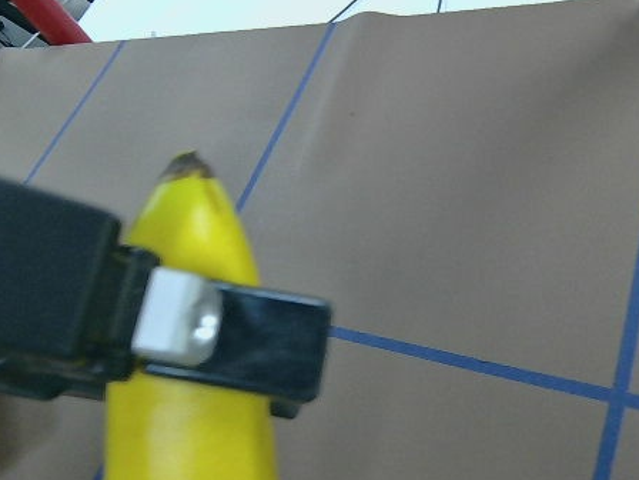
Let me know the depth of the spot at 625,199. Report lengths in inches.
I'd estimate 21.0 in.
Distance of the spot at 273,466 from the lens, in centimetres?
Close to 16.5 cm.
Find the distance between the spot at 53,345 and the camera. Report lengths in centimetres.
It's roughly 11.4 cm from the lens.
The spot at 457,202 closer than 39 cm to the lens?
No
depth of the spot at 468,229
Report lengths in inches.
I'd say 22.8 in.
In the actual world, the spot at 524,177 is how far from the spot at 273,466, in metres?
~0.475 m
